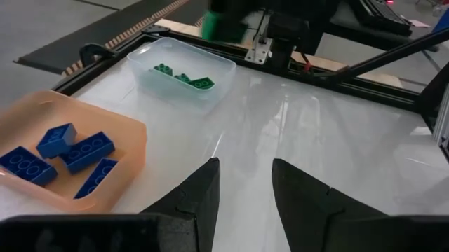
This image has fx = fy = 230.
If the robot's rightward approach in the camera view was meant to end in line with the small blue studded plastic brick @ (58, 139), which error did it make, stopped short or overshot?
overshot
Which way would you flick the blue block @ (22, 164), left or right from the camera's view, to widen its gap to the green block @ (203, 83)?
left
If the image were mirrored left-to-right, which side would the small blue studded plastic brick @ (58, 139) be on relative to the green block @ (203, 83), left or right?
right
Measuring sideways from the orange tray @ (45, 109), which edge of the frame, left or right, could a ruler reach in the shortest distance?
left
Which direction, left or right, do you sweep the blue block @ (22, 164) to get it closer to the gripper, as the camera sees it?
right
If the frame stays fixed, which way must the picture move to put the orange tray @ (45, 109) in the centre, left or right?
right
